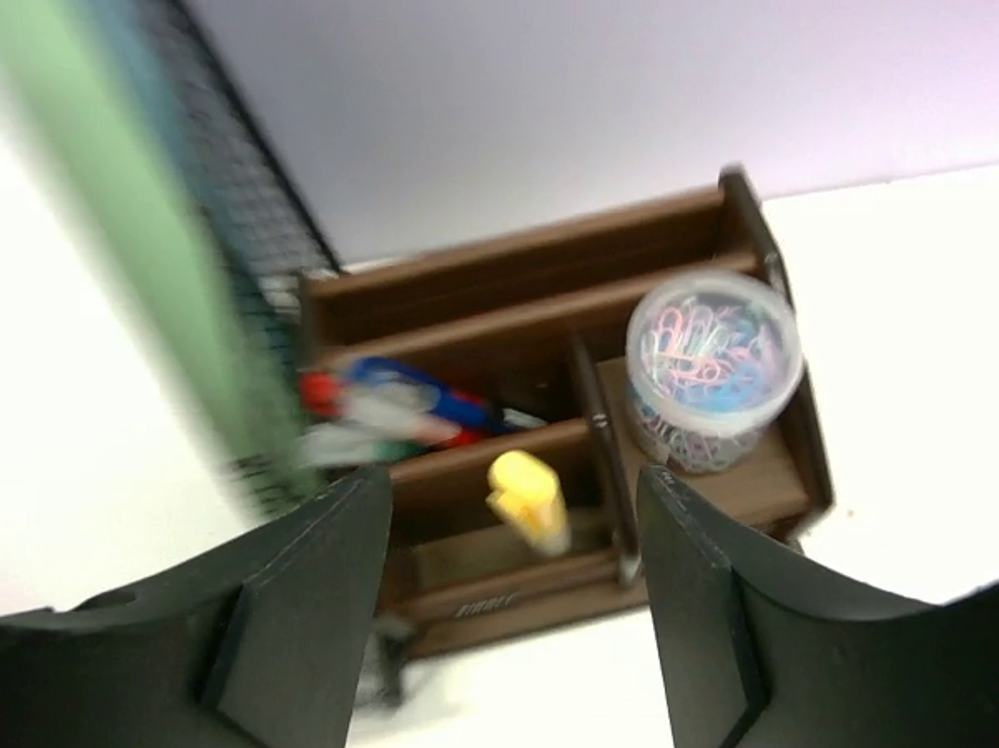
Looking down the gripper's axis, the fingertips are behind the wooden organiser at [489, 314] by 0.104 m.
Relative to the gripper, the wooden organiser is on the left.
